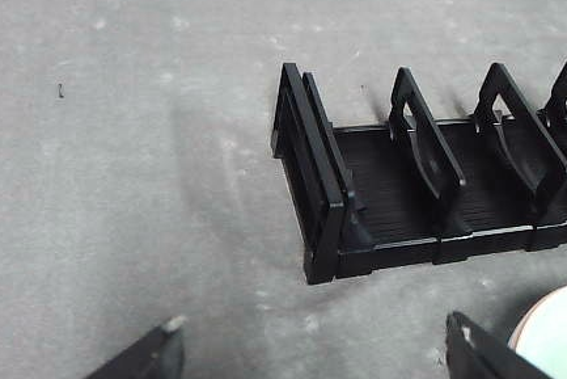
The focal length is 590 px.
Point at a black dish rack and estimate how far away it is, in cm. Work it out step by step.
Location: (413, 189)
Edge pixels: (497, 62), (501, 251)
Size in pixels = sqrt((501 - 497)**2 + (251 - 62)**2) = 189 px
True size ~ 13.0 cm
Depth = focal length * true size / size in pixels = 590 * 13.0 / 189 = 40.6 cm
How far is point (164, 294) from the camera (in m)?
0.349
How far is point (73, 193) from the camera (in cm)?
38.4
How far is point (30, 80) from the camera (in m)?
0.441
